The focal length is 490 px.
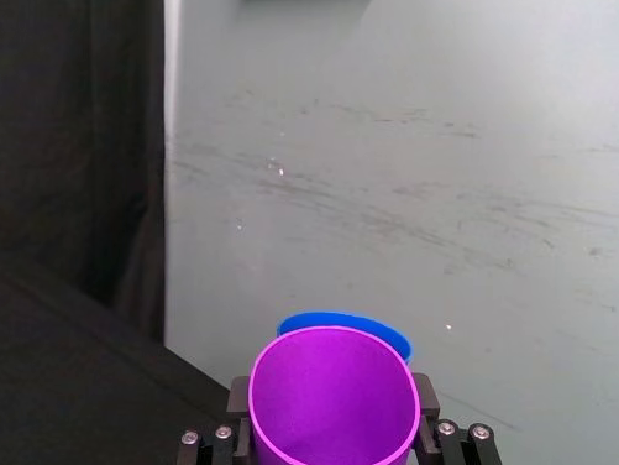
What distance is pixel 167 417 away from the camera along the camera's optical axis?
43.2 centimetres

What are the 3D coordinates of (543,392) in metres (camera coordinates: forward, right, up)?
(0.557, 0.266, -0.183)

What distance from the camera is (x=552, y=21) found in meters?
0.514

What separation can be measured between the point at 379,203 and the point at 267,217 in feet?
0.735

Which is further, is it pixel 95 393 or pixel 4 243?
pixel 4 243

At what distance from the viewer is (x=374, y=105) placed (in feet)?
2.179

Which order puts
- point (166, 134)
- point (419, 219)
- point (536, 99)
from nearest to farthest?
point (536, 99) → point (419, 219) → point (166, 134)

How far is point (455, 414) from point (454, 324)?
120 mm

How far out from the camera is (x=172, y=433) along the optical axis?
1.354 feet

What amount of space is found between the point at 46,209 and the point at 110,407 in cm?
51.7

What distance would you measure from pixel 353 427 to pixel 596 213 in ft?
1.453

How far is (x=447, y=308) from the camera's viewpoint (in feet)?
2.044

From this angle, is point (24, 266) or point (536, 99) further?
point (24, 266)

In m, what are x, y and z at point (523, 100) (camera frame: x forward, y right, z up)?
(0.540, 0.234, 0.145)

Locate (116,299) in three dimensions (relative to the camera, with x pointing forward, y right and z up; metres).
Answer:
(0.979, -0.394, -0.138)

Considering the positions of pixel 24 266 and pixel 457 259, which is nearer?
pixel 457 259

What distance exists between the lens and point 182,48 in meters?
0.930

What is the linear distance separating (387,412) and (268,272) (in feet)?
2.230

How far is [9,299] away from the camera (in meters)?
0.612

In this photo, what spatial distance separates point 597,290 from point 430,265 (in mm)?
189

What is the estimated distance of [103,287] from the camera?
0.948m

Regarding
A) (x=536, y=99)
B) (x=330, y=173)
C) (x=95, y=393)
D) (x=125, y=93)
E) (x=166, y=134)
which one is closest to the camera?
(x=95, y=393)

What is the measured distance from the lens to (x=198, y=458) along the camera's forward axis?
132mm
